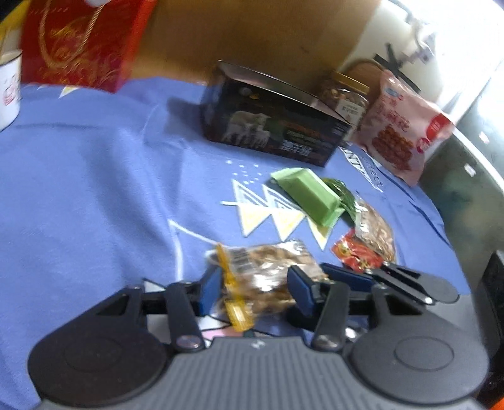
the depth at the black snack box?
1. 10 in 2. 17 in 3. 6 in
1
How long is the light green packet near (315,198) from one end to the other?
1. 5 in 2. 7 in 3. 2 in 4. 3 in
4
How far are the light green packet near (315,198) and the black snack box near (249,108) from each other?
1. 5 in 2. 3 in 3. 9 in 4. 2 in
1
